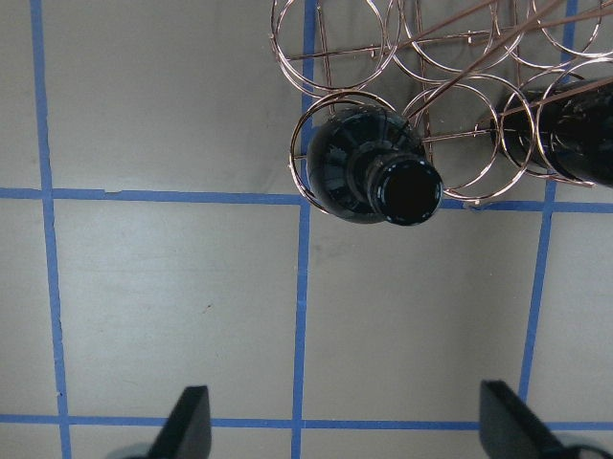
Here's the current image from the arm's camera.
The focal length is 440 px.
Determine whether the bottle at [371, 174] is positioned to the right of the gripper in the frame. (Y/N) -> Y.
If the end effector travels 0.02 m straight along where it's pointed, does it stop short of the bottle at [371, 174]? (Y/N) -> Y.
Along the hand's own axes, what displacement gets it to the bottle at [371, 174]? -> Right 0.014 m, then up 0.079 m, then forward 0.035 m.
